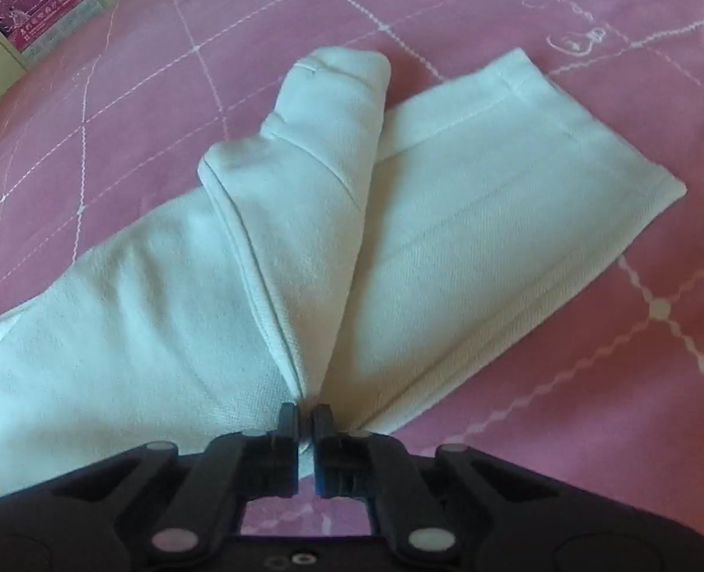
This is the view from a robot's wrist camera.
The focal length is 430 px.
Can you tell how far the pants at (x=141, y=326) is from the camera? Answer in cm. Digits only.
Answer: 17.9
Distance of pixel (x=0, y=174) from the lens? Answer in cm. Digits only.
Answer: 45.2
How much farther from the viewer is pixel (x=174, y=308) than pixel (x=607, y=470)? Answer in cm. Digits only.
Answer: 5.0
